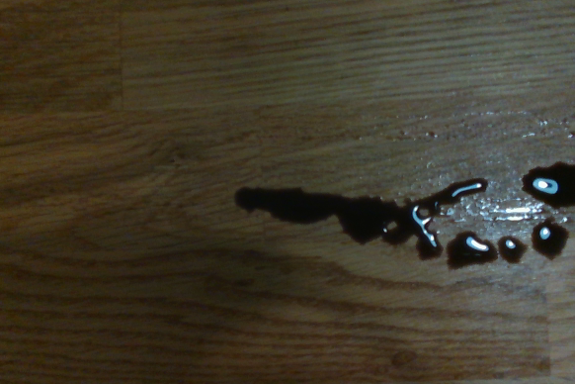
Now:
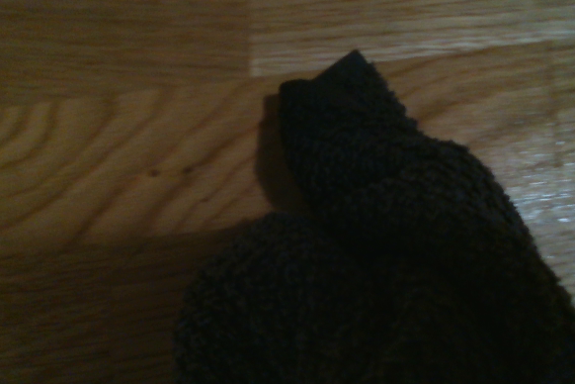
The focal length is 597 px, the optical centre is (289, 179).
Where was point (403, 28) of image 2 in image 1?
out of view
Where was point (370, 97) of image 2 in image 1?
out of view
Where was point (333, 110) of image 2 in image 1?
out of view
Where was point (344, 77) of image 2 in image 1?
out of view
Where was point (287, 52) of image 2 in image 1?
out of view
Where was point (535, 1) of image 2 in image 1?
out of view
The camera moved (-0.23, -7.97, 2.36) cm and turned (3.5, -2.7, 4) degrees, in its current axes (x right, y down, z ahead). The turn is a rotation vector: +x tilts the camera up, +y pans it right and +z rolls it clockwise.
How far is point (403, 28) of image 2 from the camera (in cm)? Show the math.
Same point in image 1: out of view, so can't triangulate
Depth ~ 20.7 cm
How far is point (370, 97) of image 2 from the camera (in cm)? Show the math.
Same point in image 1: out of view, so can't triangulate
Depth ~ 18.6 cm
